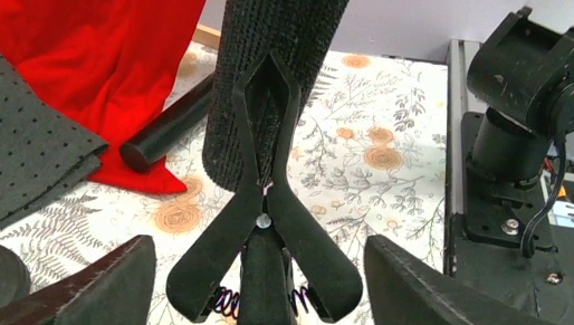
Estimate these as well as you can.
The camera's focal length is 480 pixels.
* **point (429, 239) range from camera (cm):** 42
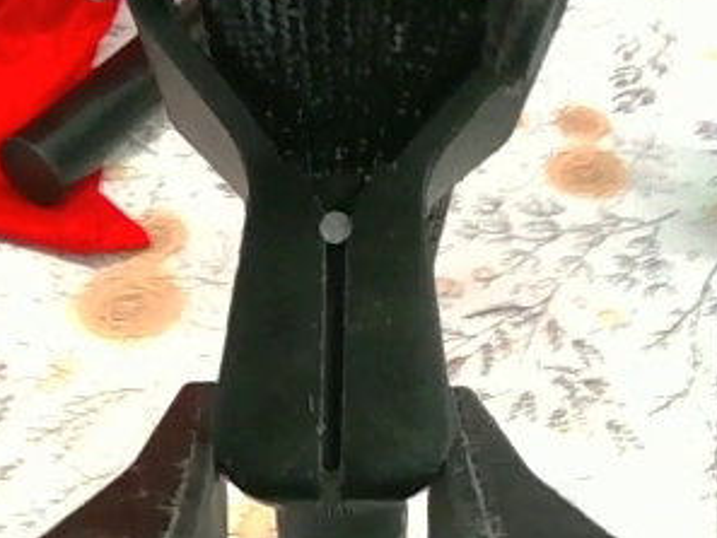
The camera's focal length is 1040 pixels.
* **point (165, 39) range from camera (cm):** 12
